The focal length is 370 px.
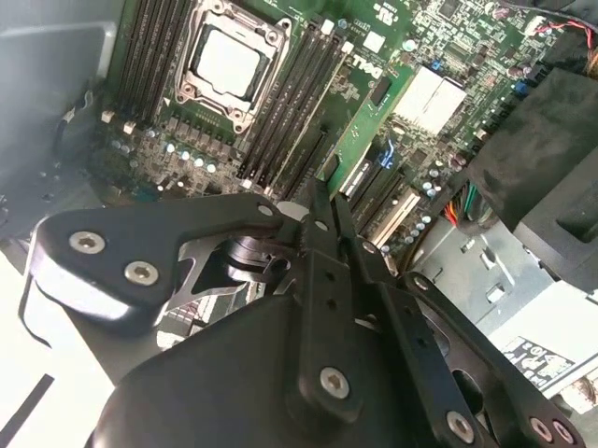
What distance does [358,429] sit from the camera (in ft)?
0.22

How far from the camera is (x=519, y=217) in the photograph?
0.764 feet

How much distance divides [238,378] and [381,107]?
0.13 metres

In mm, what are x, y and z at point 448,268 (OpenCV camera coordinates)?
(130, 41, 318)

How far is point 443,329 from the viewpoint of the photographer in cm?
10.9

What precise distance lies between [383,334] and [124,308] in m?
0.06

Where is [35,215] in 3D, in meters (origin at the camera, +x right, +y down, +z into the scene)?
(-0.191, -0.004, 0.266)

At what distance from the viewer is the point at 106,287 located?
0.07 m

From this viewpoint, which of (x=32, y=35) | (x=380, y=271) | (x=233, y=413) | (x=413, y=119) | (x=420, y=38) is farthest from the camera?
(x=413, y=119)

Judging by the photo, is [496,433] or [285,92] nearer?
[496,433]

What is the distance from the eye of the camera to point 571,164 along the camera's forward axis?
214 mm

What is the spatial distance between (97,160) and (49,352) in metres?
0.33

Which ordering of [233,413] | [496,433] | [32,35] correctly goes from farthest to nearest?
[32,35]
[496,433]
[233,413]

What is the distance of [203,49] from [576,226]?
0.942 feet

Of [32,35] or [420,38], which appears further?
[420,38]

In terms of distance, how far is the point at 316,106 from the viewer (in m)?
0.32

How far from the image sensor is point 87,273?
0.226 ft

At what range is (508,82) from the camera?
0.30 metres

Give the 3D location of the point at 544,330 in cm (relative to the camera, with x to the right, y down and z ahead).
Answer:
(15.8, 7.1, 23.5)

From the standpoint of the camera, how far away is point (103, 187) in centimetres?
35.4

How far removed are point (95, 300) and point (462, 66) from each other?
1.027 feet

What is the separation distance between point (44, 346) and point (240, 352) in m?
0.04

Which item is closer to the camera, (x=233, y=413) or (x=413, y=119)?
(x=233, y=413)
